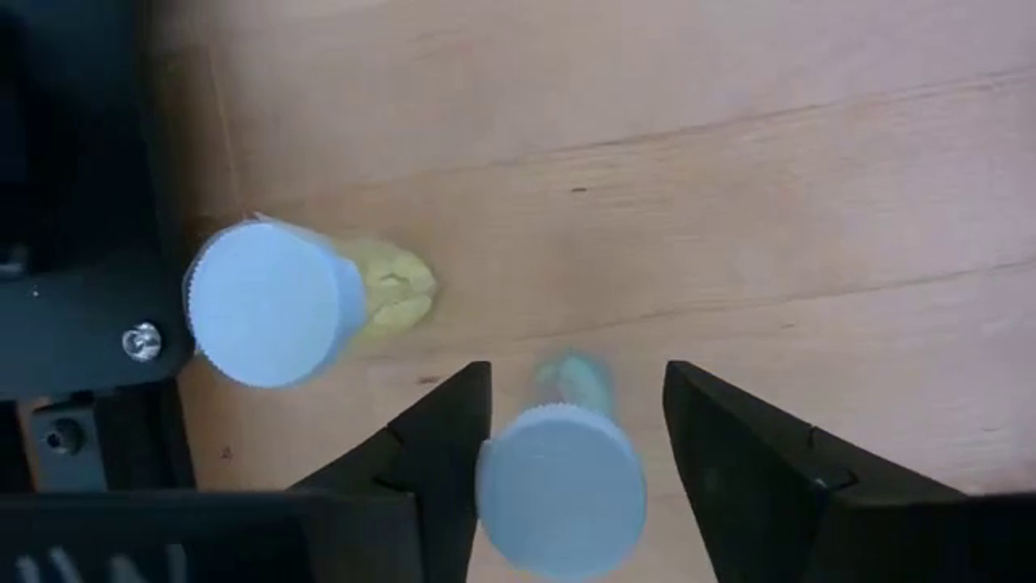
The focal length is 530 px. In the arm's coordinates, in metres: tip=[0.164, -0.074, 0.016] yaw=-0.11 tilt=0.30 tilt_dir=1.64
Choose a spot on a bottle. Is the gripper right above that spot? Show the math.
Bottle: pixel (564, 485)
Where the gripper would land: (571, 387)
Gap right in the picture ≈ -0.002 m
Gap up in the picture ≈ -0.007 m
Picture right, in the arm's axes = (cos(yaw), sin(yaw)) = (cos(-0.11), sin(-0.11)) = (0.994, -0.110)
Picture up, in the arm's axes = (-sin(yaw), cos(yaw)) = (0.110, 0.994)
Move = gap right × picture right + gap up × picture up = -0.002 × (0.994, -0.110) + (-0.007) × (0.110, 0.994) = (-0.003, -0.007) m
Target = tip + move = (0.164, -0.074) + (-0.003, -0.007) = (0.161, -0.081) m
Length of the move = √((-0.003)² + (-0.007)²) = 0.008 m
Lined up (within 0.02 m)? 0.008 < 0.02, so yes
